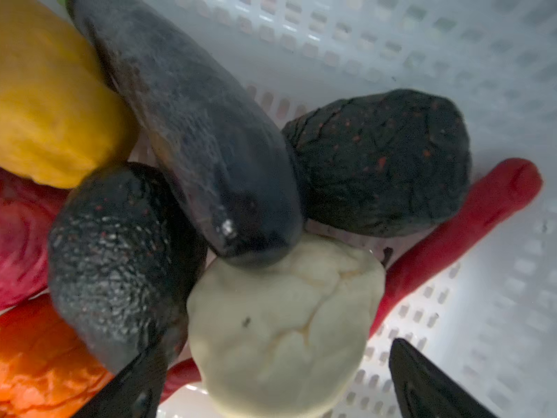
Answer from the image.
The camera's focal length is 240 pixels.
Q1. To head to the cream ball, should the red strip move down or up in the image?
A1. down

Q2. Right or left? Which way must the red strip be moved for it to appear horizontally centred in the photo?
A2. left

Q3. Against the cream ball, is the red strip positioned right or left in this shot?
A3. right

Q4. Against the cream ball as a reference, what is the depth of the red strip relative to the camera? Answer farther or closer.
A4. farther

